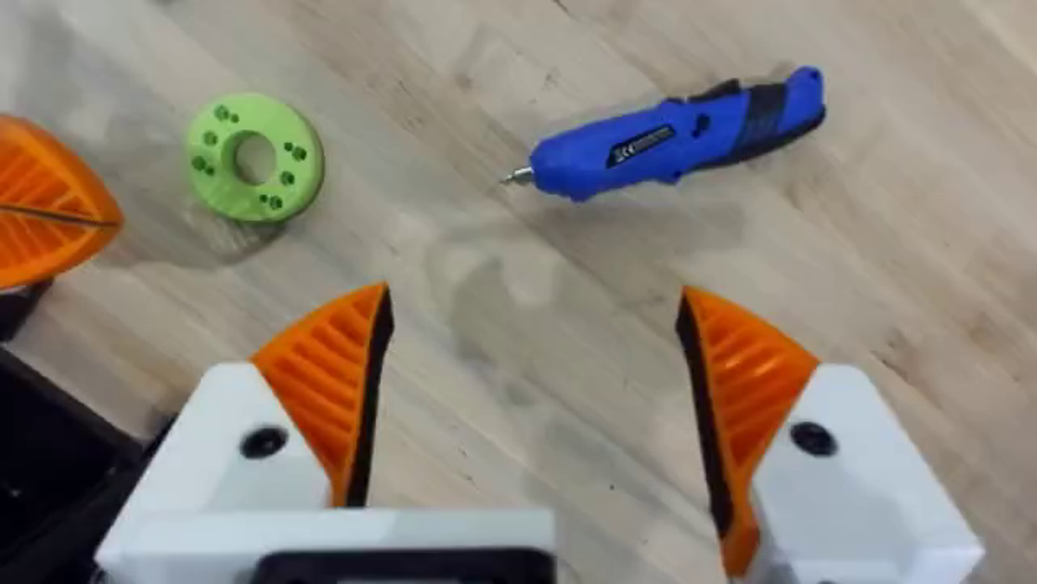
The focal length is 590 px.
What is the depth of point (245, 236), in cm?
43.7
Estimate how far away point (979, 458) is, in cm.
47.4
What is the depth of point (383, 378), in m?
0.454
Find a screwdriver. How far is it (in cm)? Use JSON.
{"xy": [718, 128], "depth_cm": 39.5}
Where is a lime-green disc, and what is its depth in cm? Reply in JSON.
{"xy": [238, 115], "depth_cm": 40.7}
